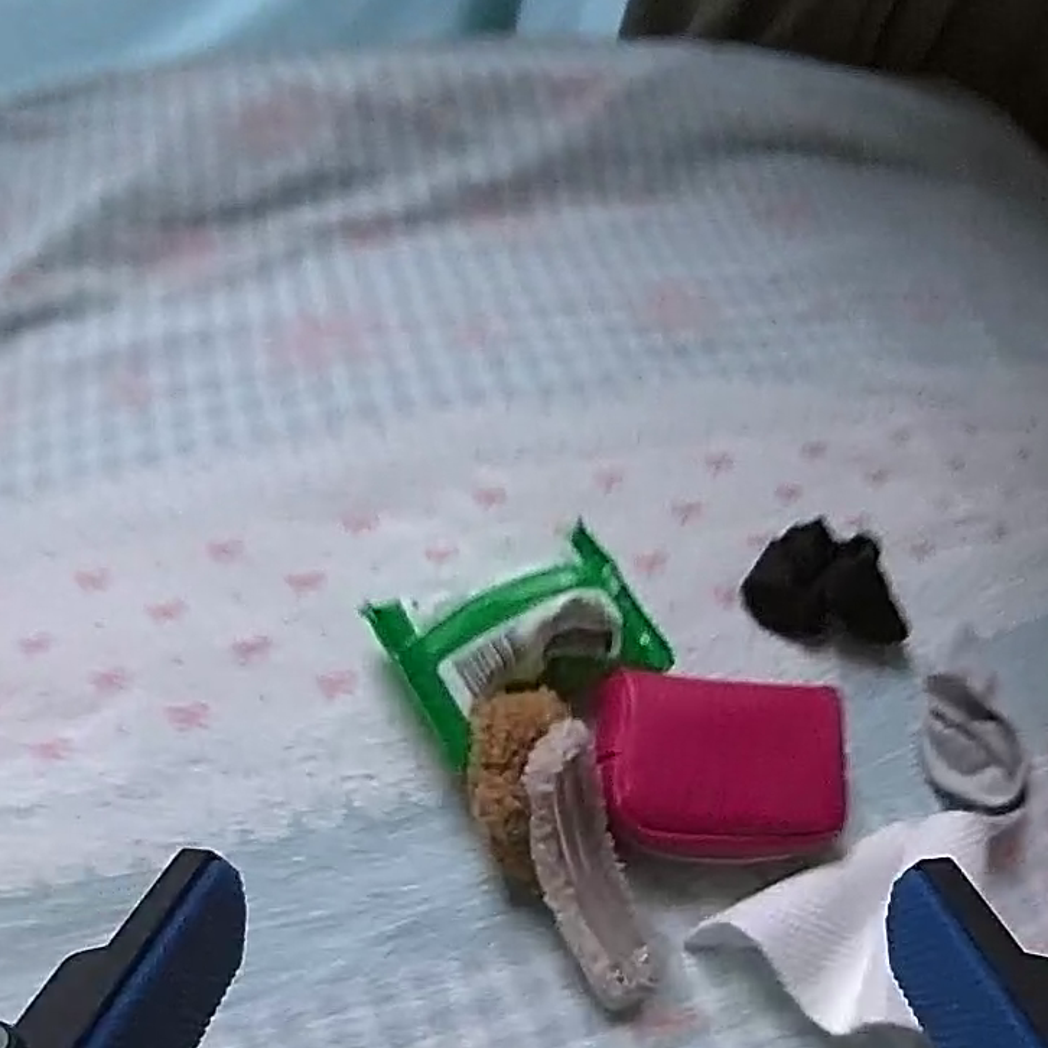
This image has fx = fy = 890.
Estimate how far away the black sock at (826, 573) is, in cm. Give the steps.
True size ≈ 6.0 cm
Endpoints: (821, 647), (830, 526)
Size in the image = sqrt((830 - 821)^2 + (647 - 526)^2) = 121 px
Distance = focal length * true size / size in the image = 890 * 6.0 / 121 = 44.1 cm
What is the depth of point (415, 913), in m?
0.324
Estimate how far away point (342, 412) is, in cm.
42.1
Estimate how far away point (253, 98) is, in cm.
47.3
